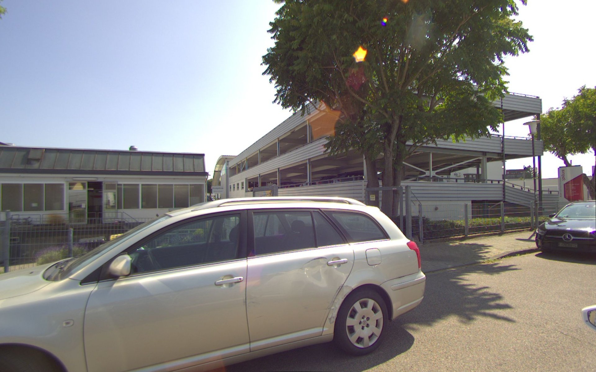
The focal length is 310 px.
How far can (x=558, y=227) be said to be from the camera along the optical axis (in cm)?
785

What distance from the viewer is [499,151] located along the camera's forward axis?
21.3 m

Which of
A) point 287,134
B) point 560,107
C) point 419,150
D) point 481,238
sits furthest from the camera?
point 287,134

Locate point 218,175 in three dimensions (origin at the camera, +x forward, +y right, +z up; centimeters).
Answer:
(7452, -1979, 287)

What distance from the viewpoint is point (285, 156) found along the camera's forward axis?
95.6ft

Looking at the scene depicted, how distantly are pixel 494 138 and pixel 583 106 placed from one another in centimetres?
899

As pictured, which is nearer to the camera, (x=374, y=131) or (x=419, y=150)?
(x=374, y=131)

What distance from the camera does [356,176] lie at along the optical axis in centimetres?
1725

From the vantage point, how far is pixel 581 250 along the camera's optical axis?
818 centimetres

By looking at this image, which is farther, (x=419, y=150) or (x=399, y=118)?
(x=419, y=150)

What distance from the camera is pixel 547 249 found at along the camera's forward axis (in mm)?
8503

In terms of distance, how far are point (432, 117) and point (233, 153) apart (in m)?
58.3

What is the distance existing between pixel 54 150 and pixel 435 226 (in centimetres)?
2748

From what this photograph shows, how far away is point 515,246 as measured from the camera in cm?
851

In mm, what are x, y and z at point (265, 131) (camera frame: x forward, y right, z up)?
(35374, -4025, 6310)

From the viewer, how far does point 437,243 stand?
9.03 meters

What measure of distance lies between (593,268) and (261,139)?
110 ft

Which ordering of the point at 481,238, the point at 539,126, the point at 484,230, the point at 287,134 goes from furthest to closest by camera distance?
the point at 287,134 > the point at 539,126 > the point at 484,230 > the point at 481,238

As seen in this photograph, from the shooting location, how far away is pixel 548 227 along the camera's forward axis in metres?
8.09

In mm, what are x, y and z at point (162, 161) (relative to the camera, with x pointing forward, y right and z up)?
(26314, -11865, 2267)

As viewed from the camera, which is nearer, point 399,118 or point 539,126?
point 399,118

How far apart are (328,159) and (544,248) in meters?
17.7

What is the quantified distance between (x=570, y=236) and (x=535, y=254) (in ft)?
3.20
